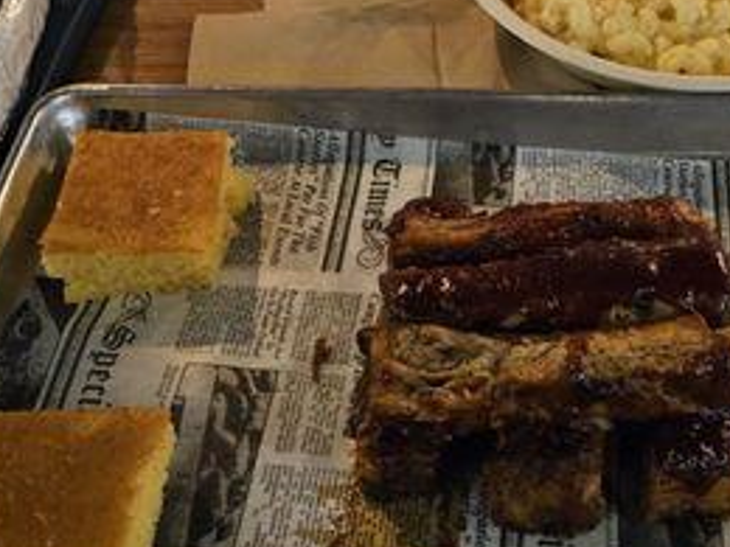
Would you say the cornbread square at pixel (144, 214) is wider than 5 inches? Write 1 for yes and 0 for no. 0
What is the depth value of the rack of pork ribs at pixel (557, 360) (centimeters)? The camera is 54.1 centimeters from the rack of pork ribs at pixel (557, 360).
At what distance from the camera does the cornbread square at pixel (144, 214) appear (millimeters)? Around 602 millimeters.
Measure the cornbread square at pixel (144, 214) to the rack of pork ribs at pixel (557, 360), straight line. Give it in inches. Estimated: 6.4 inches.
